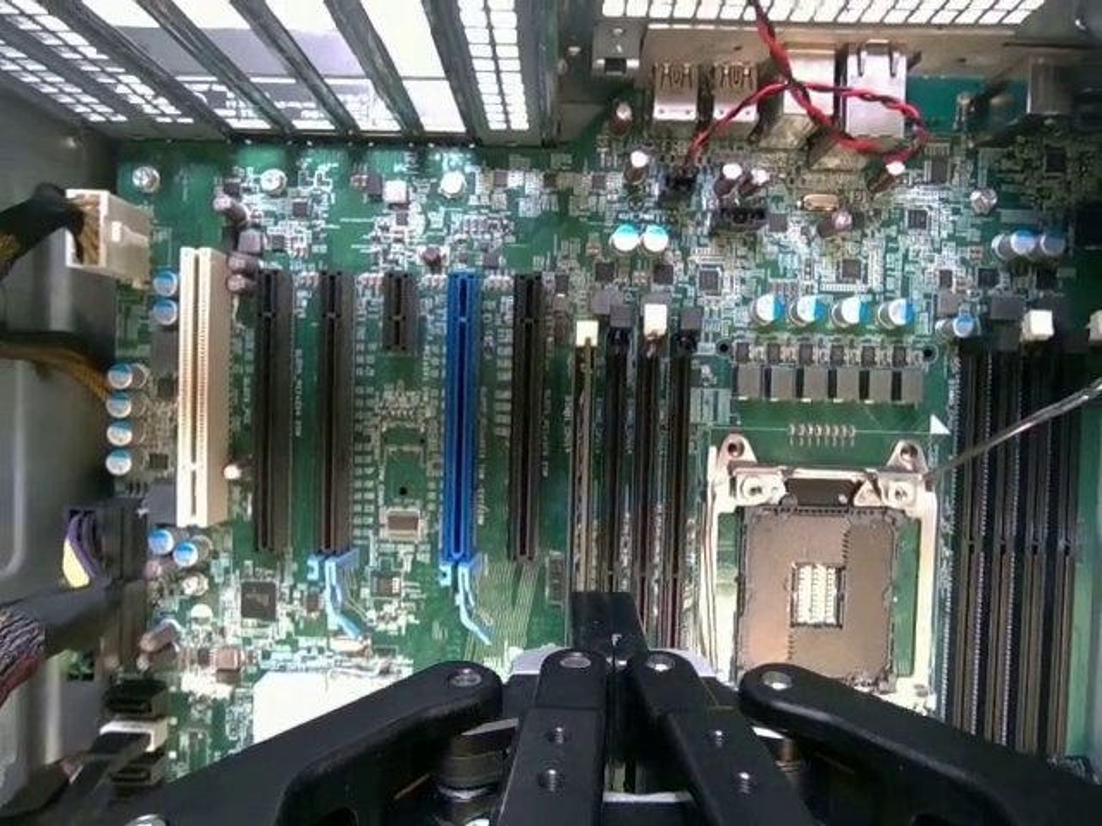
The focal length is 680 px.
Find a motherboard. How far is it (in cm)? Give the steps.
Location: (445, 388)
Endpoints: (112, 437), (1019, 415)
Apparent span = √((1019 − 112)² + (437 − 415)²) = 907 px
Physical span ≈ 28.9 cm
Distance from the camera = focal length × physical span ÷ apparent span = 680 × 28.9 ÷ 907 = 21.7 cm
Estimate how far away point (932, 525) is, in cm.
21.9
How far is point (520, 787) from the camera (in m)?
0.074
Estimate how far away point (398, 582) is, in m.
0.222
